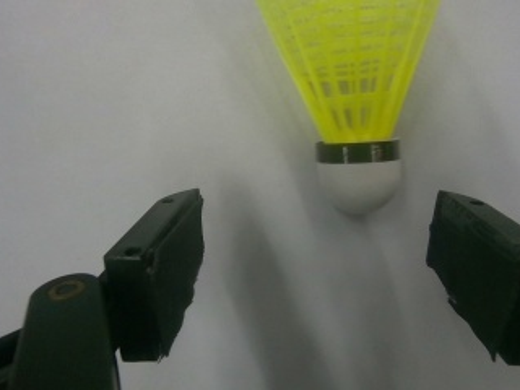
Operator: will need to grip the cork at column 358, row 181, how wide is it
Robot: 2.5 centimetres
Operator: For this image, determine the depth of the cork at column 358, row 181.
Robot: 10.7 centimetres
